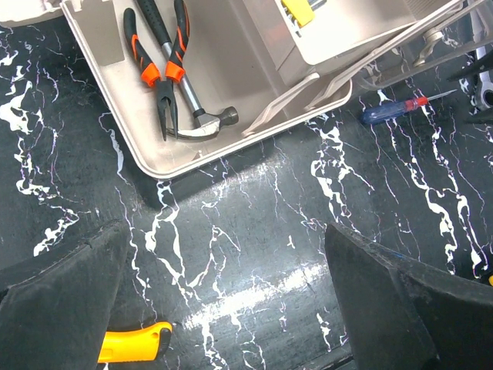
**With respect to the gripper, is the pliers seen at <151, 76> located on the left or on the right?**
left

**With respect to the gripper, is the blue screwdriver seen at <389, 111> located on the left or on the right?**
right

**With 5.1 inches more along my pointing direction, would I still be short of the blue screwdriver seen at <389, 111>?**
yes

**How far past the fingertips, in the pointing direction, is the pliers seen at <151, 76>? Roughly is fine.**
0.24 metres

